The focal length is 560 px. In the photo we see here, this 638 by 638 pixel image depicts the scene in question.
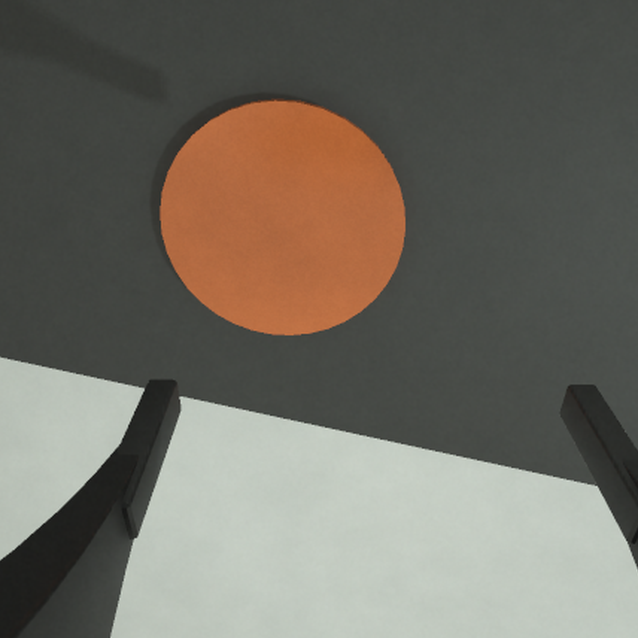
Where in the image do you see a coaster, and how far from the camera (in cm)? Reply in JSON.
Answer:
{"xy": [282, 216], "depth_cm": 19.6}

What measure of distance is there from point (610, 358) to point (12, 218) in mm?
235

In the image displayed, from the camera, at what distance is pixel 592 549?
287 millimetres

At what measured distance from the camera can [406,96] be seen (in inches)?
7.06

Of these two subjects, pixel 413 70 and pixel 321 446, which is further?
pixel 321 446

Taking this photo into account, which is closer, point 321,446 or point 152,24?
point 152,24

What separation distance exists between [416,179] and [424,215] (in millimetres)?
13

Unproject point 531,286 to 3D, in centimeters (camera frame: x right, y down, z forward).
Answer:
(8.1, -1.2, 21.2)

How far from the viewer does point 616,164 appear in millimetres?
189

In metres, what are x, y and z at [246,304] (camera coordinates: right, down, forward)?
(-0.027, -0.005, 0.213)

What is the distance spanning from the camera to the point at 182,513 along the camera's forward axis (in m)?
0.277

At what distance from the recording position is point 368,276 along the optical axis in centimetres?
20.6

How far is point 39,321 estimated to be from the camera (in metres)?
0.222

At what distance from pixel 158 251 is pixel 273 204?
0.047 metres

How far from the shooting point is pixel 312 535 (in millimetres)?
285

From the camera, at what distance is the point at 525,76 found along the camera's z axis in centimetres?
17.6
